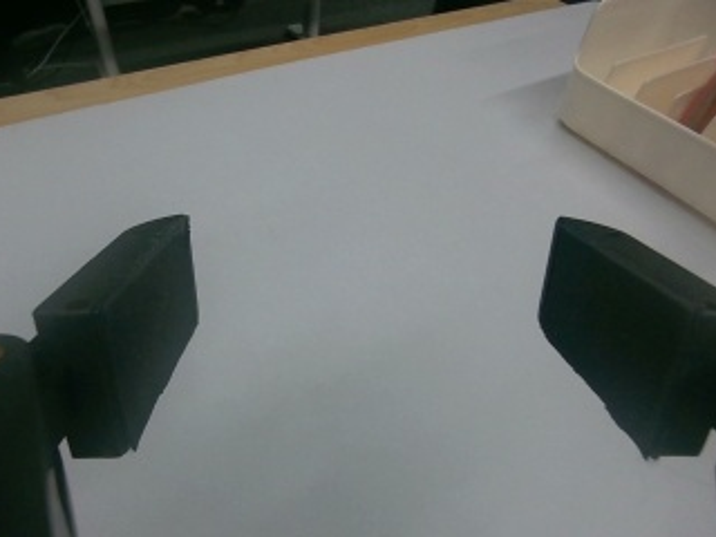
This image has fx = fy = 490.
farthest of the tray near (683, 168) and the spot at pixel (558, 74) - The spot at pixel (558, 74)
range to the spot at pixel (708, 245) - 33 cm
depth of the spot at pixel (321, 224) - 30 cm
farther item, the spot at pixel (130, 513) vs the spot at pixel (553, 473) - The spot at pixel (553, 473)
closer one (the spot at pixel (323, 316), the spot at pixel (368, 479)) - The spot at pixel (368, 479)
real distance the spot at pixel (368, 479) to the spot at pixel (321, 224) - 16 cm
